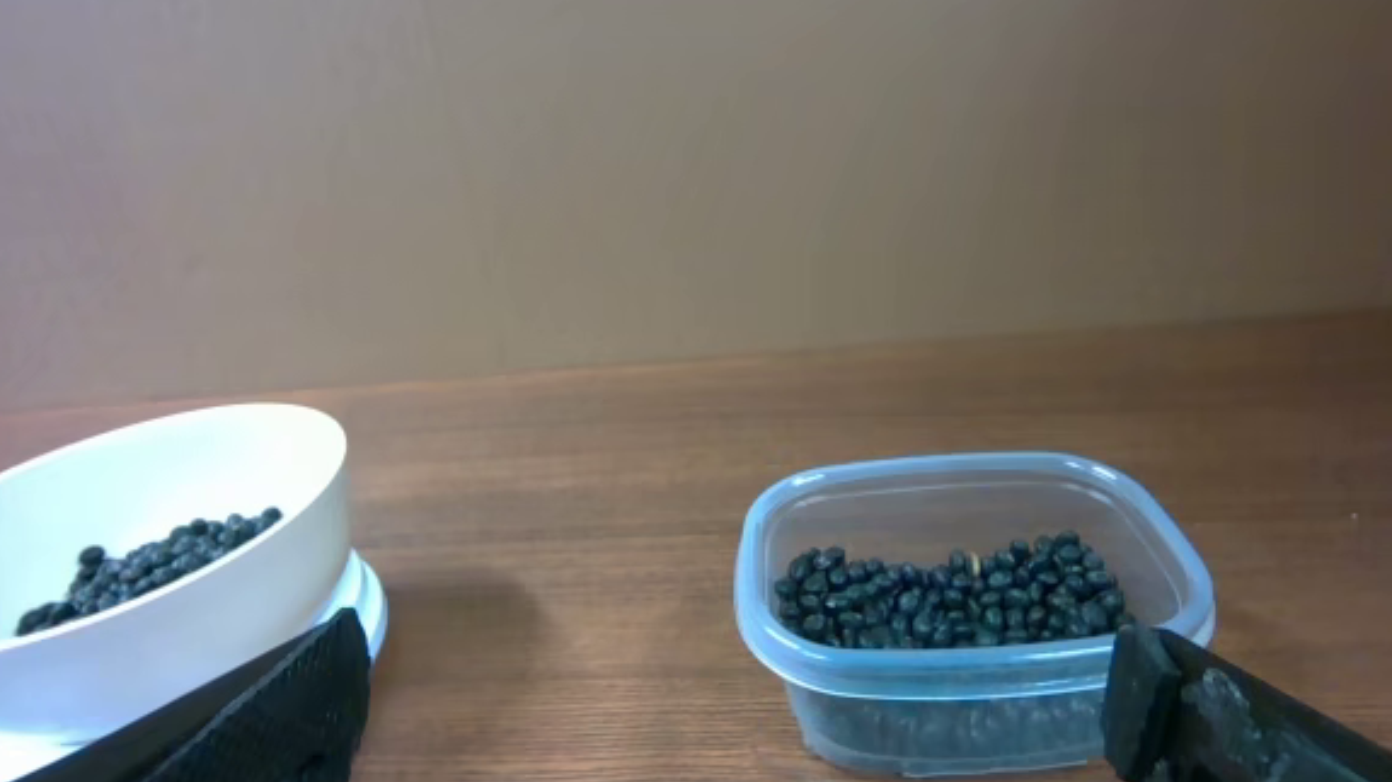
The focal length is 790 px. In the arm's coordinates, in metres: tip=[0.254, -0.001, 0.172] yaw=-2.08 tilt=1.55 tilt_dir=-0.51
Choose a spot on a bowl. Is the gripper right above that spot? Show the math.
Bowl: pixel (206, 463)
Spot straight below the gripper: below the picture
Offset right in the picture ≈ -0.282 m
Offset up in the picture ≈ 0.256 m
Picture right, in the arm's axes = (cos(yaw), sin(yaw)) = (cos(-2.08), sin(-2.08)) = (-0.487, -0.873)
Picture up, in the arm's axes = (-sin(yaw), cos(yaw)) = (0.873, -0.487)
Move = offset right × picture right + offset up × picture up = -0.282 × (-0.487, -0.873) + 0.256 × (0.873, -0.487) = (0.361, 0.122) m
Goal = tip + move = (0.254, -0.001) + (0.361, 0.122) = (0.615, 0.121) m
Length of the move = √(0.361² + 0.122²) = 0.381 m
Lined up (within 0.02 m)? 0.381 ≥ 0.02, so no
